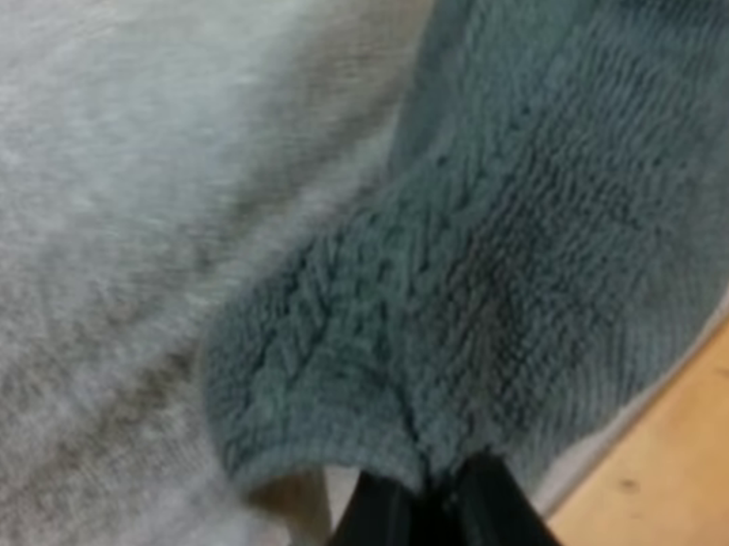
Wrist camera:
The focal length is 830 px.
What's the depth of the counter at x=720, y=458 in this frame in inches?
Answer: I'd say 14.2 inches.
How far from the camera would you say the point at x=7, y=394 is in inches?
Answer: Maybe 11.8 inches.
What is the distance between the counter at x=720, y=458 and the point at x=64, y=211, measured point to point in inches?
Answer: Roughly 11.4 inches.
Need the camera-distance difference: the point at x=661, y=427 minus the point at x=64, y=211. [inches]
Answer: The point at x=661, y=427 sits 1.9 inches further back.
Tell me how far into the scene the point at x=201, y=151 sits, measured from the camera. [inches]
Answer: Somewhere near 12.5 inches.
Could you estimate how far the point at x=14, y=193 is from the camera in inches?
Answer: Maybe 12.0 inches.
Find the distance between the point at x=75, y=467 and the camera. [inches]
Answer: Its depth is about 12.0 inches.
Range to the point at x=2, y=190 in inches?
Answer: It's roughly 11.9 inches from the lens.
